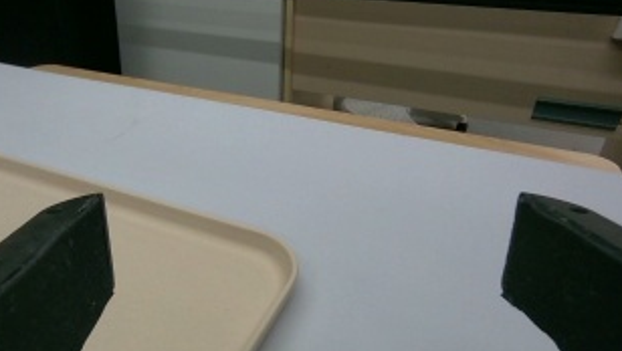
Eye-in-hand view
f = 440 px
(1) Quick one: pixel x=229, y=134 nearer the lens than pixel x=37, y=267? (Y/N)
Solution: N
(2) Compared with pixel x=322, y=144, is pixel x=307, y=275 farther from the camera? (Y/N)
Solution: N
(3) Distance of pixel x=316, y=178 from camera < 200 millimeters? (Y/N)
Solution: N
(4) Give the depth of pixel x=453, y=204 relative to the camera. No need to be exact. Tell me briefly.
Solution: Maybe 318 millimeters.
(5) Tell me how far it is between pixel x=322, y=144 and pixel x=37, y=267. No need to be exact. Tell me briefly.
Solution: 347 millimeters
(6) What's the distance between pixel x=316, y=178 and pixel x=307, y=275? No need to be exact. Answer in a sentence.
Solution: That's roughly 115 millimeters.
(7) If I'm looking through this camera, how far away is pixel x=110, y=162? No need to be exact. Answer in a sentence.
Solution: The camera is 344 millimeters from pixel x=110, y=162.
